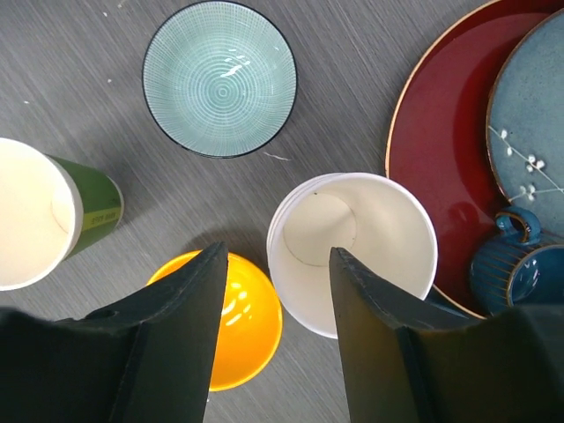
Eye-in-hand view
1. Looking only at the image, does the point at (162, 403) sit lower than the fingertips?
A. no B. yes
B
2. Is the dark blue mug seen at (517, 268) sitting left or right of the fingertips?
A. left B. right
B
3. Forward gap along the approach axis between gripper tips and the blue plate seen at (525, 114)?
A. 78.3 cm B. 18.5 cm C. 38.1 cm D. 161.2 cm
B
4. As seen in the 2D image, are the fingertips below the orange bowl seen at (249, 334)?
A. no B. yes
A
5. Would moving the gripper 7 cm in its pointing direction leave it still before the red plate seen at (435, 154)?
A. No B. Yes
B
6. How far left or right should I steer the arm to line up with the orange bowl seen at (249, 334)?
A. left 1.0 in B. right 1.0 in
A
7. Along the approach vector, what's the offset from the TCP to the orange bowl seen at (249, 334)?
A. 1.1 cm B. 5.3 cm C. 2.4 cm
C
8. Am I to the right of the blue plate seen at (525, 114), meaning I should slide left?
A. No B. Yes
A
